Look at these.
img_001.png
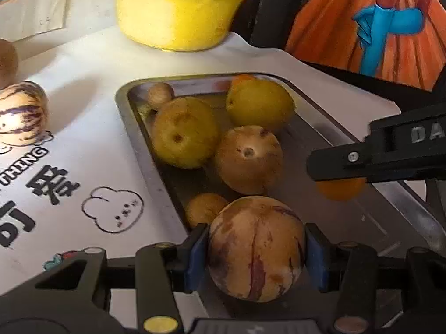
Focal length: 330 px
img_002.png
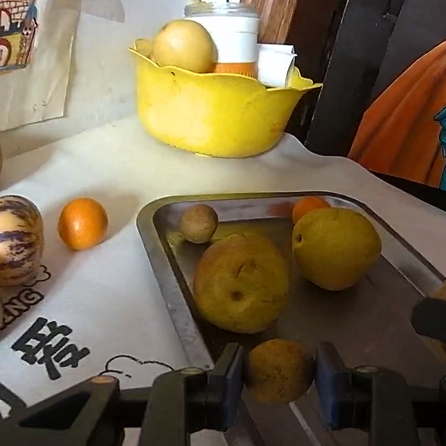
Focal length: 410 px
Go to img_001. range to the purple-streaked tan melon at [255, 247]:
0.122 metres
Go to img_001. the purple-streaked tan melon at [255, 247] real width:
0.039 metres
